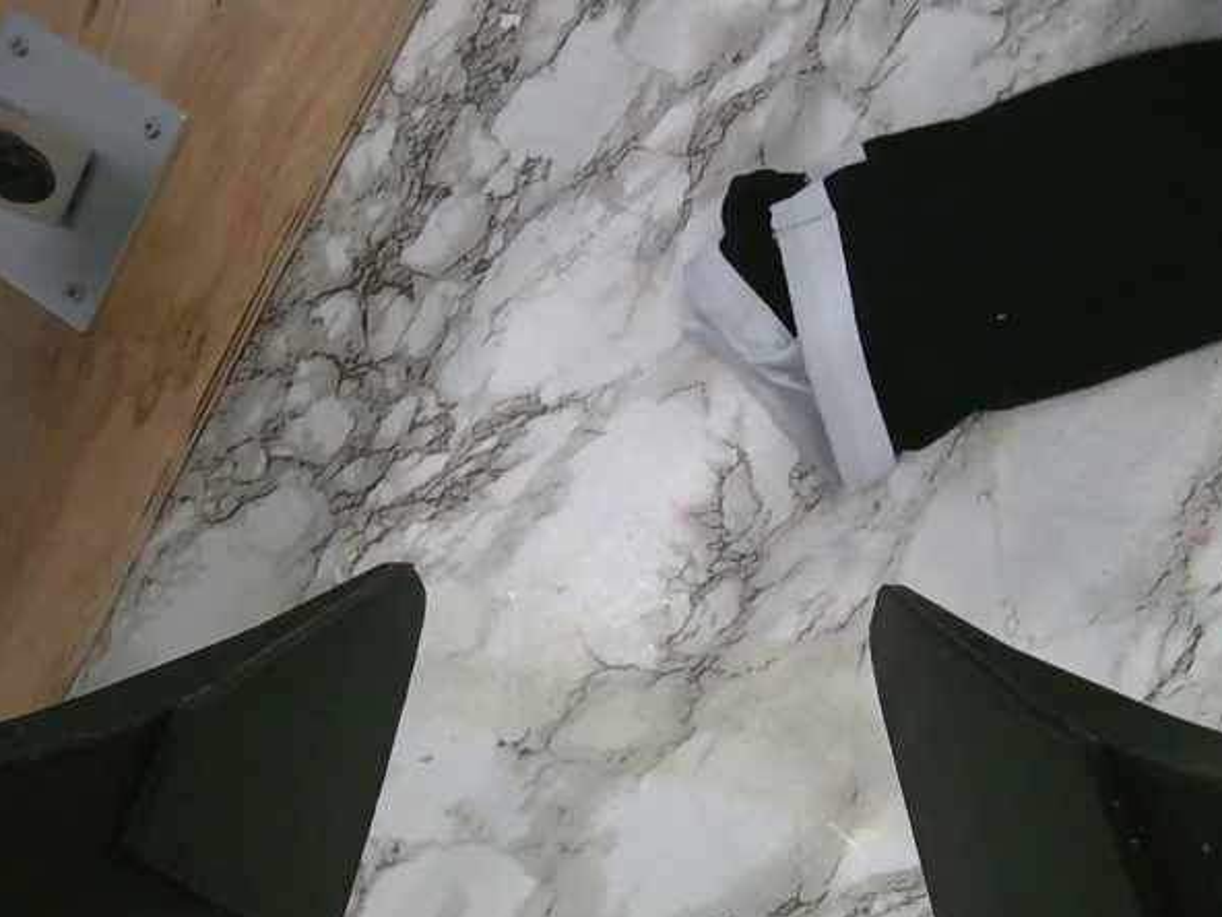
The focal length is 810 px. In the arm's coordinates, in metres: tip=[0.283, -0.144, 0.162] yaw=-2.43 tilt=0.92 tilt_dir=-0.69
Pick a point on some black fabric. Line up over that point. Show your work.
Black fabric: at (1072, 236)
Where the gripper would land: (734, 566)
Offset right in the image ~ 0.111 m
Offset up in the image ~ 0.105 m
Image right, in the arm's axes = (cos(yaw), sin(yaw)) = (cos(-2.43), sin(-2.43)) = (-0.757, -0.653)
Image up, in the arm's axes = (-sin(yaw), cos(yaw)) = (0.653, -0.757)
Move = offset right * image right + offset up * image up = 0.111 * (-0.757, -0.653) + 0.105 * (0.653, -0.757) = (-0.015, -0.152) m
Goal = tip + move = (0.283, -0.144) + (-0.015, -0.152) = (0.268, -0.296) m
Length of the move = sqrt((-0.015)**2 + (-0.152)**2) = 0.153 m
Lined up to begin with (within 0.02 m)? 0.153 >= 0.02, so no
